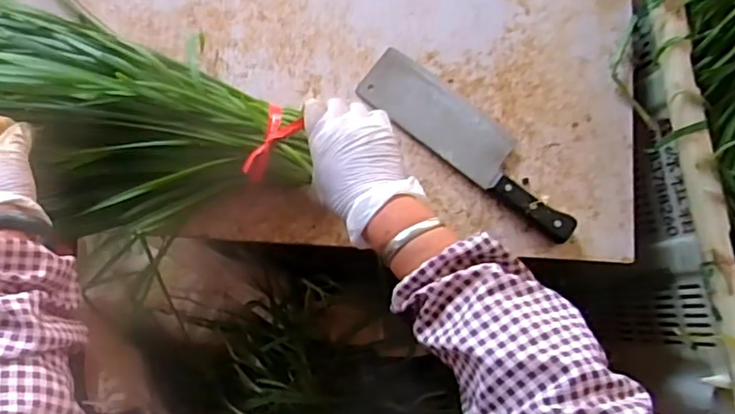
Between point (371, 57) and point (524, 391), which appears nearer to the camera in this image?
point (524, 391)

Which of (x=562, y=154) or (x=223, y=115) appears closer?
(x=223, y=115)

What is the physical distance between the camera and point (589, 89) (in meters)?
0.670

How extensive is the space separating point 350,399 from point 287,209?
0.316 meters

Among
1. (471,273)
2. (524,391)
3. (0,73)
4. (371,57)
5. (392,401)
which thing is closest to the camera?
(524,391)

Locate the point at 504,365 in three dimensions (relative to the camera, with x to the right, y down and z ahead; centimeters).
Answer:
(9.0, 10.7, 39.6)

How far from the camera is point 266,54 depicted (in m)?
0.614

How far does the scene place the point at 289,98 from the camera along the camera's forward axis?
2.016 feet

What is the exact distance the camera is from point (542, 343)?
1.313 ft

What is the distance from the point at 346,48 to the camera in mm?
632

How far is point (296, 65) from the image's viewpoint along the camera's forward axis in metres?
0.621

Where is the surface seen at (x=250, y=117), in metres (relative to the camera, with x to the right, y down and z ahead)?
(-0.107, -0.080, 0.522)

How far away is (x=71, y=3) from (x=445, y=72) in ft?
1.302

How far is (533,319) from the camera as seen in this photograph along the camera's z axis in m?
0.414

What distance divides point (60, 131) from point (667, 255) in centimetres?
66.6

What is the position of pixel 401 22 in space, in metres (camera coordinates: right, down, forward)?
(0.033, -0.195, 0.646)

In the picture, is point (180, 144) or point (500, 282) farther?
point (180, 144)

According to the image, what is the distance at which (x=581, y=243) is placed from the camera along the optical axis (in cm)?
65.6

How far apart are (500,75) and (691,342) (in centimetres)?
37.8

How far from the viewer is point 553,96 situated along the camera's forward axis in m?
0.668

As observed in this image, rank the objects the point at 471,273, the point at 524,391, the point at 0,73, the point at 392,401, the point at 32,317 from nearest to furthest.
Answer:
the point at 32,317, the point at 524,391, the point at 471,273, the point at 0,73, the point at 392,401

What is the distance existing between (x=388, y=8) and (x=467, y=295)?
0.350m

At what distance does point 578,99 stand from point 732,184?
185 millimetres
